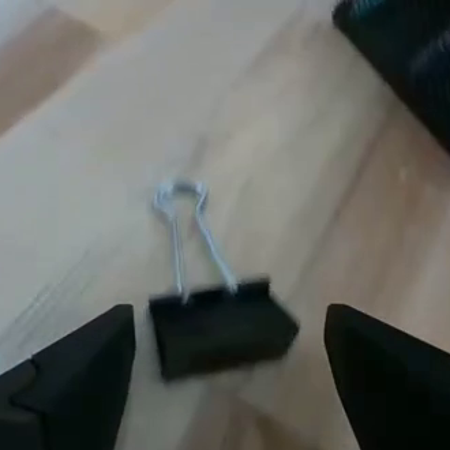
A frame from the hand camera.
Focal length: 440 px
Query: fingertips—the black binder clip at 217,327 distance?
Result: 0.4 centimeters
